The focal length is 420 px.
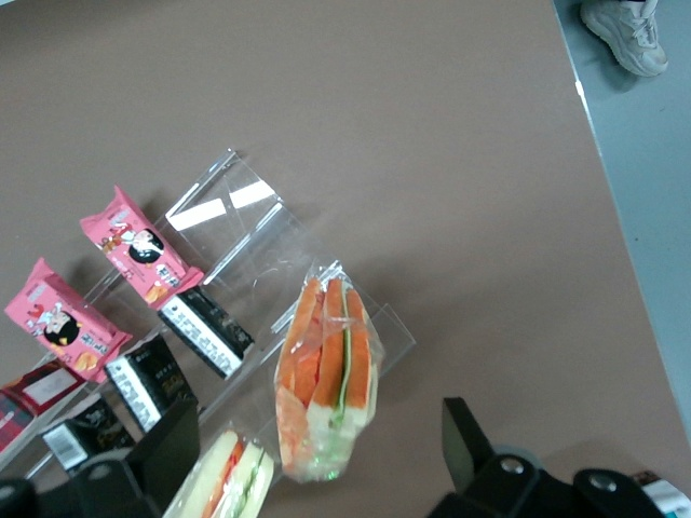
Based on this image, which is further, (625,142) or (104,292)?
(625,142)

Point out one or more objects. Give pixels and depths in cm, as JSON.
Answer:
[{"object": "sandwich", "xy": [329, 377], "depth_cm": 22.2}]

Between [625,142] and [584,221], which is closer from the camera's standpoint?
[584,221]

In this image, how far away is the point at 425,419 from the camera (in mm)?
473

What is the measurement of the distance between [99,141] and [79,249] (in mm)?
119

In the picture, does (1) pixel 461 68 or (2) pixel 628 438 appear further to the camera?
(2) pixel 628 438

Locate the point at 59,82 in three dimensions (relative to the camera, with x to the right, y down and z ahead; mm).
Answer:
(-310, -189, 439)

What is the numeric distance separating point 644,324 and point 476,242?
21.8cm

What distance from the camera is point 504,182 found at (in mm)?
459

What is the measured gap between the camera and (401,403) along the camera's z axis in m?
0.47

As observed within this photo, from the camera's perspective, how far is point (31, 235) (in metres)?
0.45

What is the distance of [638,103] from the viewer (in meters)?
1.27

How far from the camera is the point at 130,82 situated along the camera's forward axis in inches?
17.38

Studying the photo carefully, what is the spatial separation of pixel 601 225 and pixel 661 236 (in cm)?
109.4

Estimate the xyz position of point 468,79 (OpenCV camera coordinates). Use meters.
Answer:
(0.128, -0.197, 0.451)

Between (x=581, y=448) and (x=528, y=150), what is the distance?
1.148 feet

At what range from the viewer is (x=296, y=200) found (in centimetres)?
45.4

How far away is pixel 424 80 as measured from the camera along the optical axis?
0.45 m
